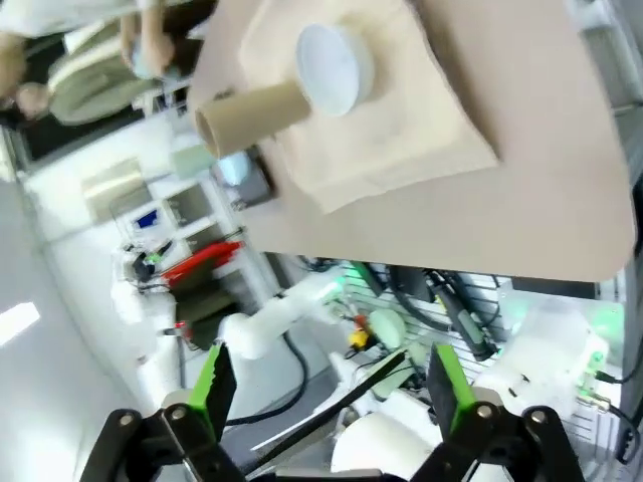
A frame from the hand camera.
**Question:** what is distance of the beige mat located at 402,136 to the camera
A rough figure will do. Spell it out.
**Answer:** forty centimetres

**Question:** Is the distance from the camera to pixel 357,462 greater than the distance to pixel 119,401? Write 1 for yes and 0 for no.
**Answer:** 0

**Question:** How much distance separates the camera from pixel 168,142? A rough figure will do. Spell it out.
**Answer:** four hundred twenty-five centimetres

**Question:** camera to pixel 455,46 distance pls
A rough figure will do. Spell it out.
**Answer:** twenty-nine centimetres

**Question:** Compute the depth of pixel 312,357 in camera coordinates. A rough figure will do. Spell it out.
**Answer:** four hundred seventy-eight centimetres

